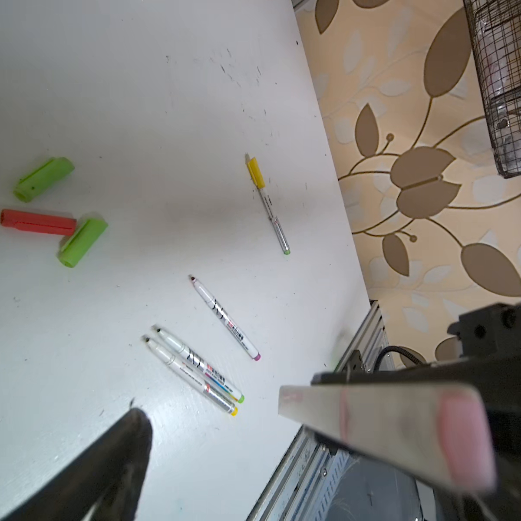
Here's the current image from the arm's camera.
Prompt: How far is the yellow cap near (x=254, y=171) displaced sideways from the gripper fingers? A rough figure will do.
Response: 0.05 metres to the left.

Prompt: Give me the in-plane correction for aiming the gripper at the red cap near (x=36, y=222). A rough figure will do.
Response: 0.17 metres to the left, 0.02 metres up.

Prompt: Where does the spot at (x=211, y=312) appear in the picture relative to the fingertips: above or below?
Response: Above.

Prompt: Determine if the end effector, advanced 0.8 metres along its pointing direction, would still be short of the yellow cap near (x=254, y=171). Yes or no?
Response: No.

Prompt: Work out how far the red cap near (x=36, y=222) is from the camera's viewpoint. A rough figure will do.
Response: 0.20 metres.

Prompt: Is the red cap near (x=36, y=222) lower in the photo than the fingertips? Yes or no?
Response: No.

